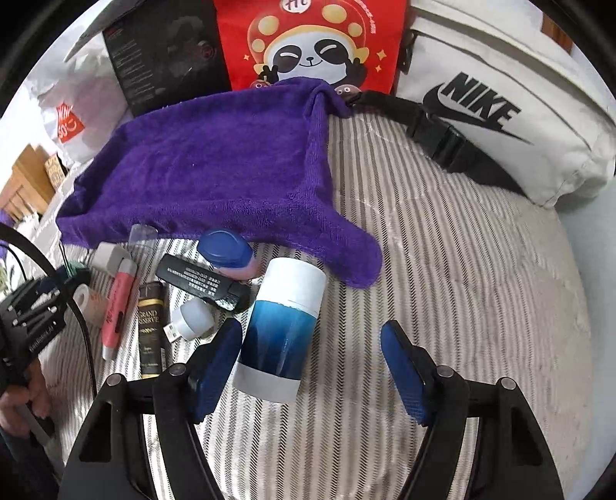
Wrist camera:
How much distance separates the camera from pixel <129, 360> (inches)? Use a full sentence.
Pixel <129, 360> appears at a camera distance of 5.1 inches.
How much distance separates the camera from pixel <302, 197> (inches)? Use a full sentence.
Pixel <302, 197> appears at a camera distance of 5.5 inches.
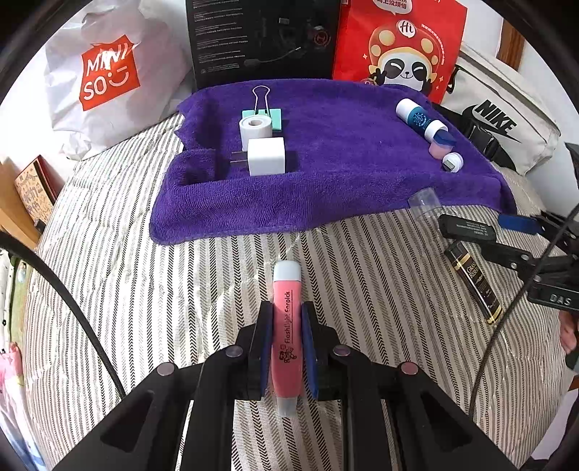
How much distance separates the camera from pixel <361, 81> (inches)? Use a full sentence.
Pixel <361, 81> appears at a camera distance of 10.0 inches.
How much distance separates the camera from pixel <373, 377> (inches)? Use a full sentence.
Pixel <373, 377> appears at a camera distance of 2.4 inches.
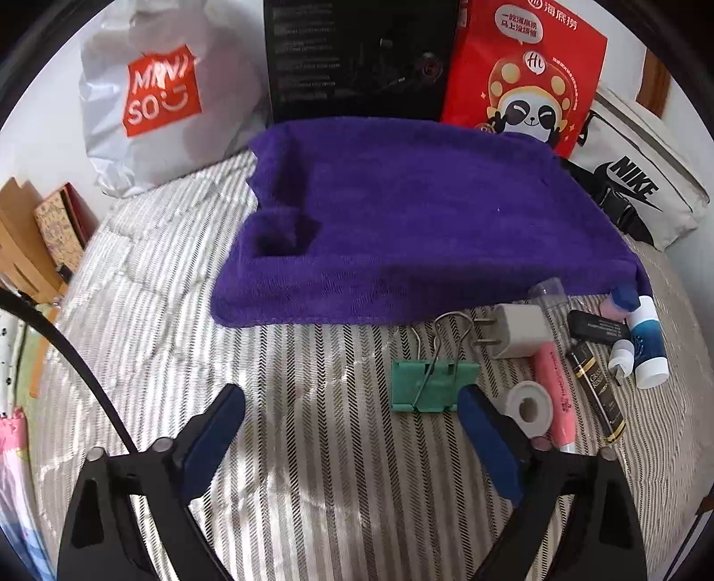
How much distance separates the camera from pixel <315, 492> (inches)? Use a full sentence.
Pixel <315, 492> appears at a camera distance of 4.2 inches.
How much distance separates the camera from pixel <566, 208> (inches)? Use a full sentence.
Pixel <566, 208> appears at a camera distance of 8.9 inches.
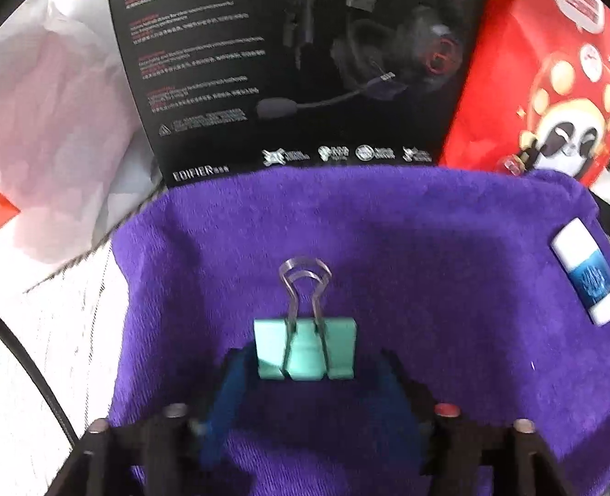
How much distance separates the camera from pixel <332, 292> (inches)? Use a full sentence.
Pixel <332, 292> appears at a camera distance of 5.6 inches.
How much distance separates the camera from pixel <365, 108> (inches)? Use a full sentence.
Pixel <365, 108> appears at a camera distance of 6.3 inches.
